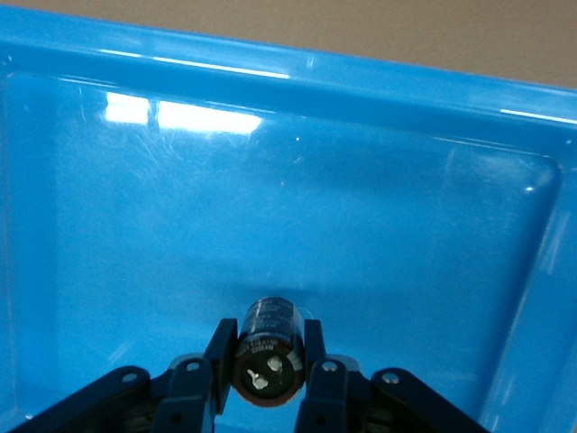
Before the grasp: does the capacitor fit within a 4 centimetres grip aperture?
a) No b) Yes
b
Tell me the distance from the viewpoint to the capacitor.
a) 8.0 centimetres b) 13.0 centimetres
b
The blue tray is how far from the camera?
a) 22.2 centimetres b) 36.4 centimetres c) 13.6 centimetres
c
